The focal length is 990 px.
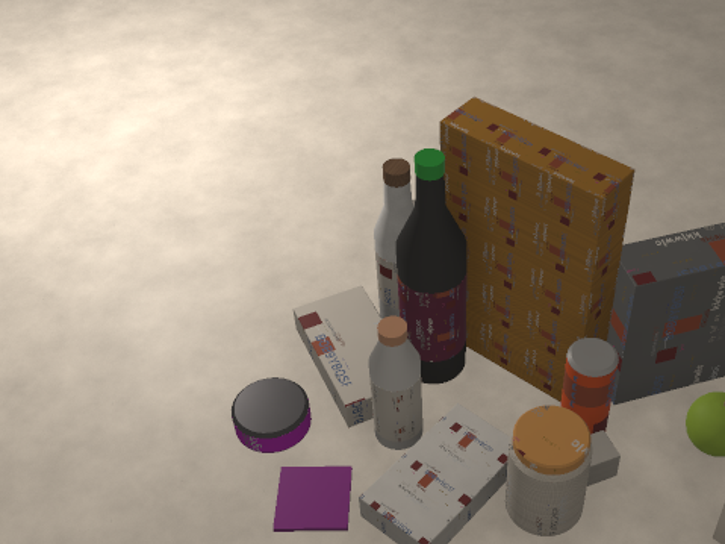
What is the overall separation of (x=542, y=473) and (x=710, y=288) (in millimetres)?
275

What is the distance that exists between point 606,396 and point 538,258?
0.160 meters

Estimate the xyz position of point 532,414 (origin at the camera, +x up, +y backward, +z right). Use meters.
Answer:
(-0.140, -0.958, 0.166)

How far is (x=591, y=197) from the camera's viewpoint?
904mm

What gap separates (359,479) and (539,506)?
0.208 metres

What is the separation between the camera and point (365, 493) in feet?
3.311

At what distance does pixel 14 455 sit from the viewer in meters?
1.123

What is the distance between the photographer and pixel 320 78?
1631 millimetres

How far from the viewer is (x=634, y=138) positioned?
146.9 centimetres

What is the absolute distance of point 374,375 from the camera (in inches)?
39.99

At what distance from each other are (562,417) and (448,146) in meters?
0.295

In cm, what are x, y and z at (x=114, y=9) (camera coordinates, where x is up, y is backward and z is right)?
(46.2, -182.0, -43.5)

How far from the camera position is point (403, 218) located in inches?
43.57

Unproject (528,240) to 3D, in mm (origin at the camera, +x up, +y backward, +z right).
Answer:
(33, -999, 170)

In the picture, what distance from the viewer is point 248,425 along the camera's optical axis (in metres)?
1.085

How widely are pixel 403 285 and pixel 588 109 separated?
618mm

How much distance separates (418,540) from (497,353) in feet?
0.892

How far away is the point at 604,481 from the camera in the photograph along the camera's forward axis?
103.8 centimetres
